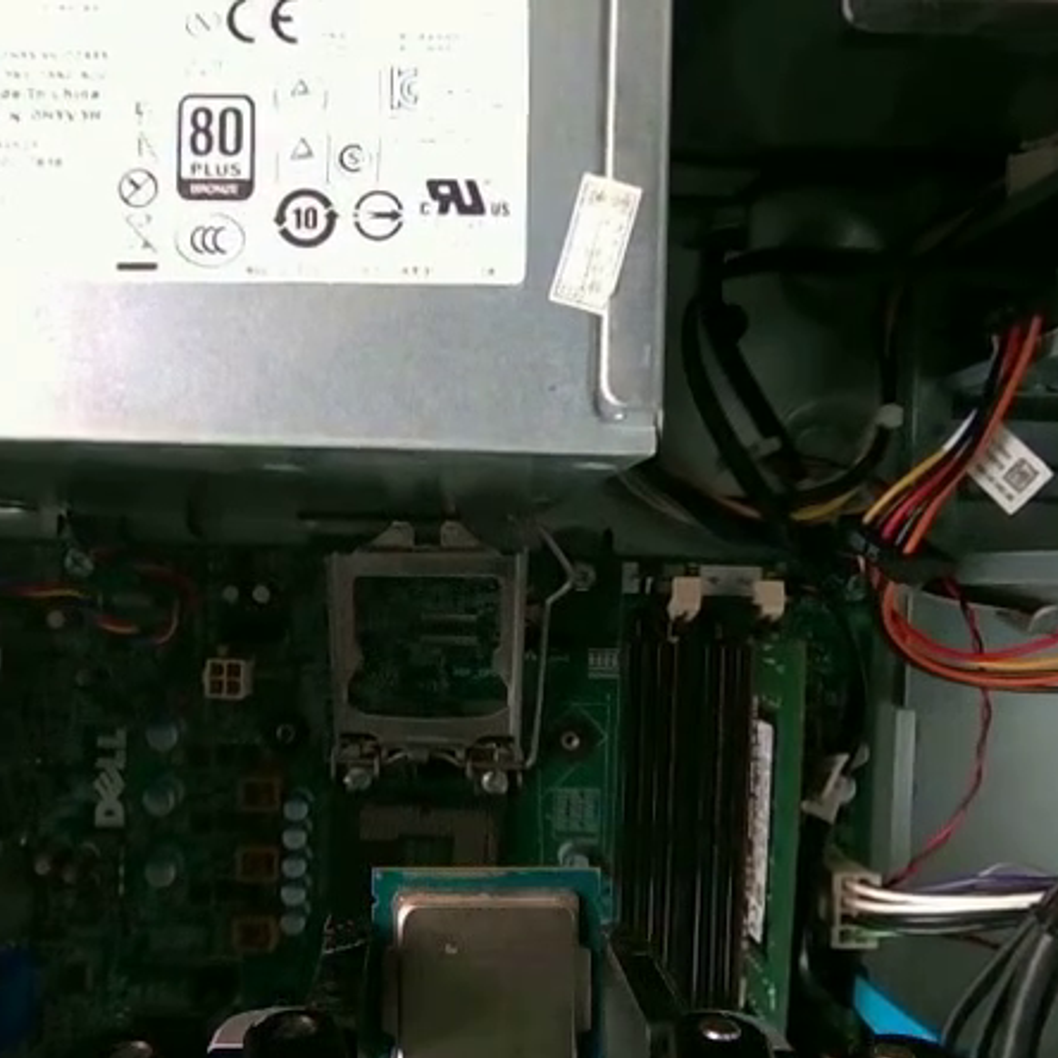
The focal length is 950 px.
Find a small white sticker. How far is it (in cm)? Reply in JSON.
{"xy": [604, 220], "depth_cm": 10.7}
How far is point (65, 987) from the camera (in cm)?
25.1
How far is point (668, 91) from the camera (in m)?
0.107
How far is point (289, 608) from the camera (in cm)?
24.7
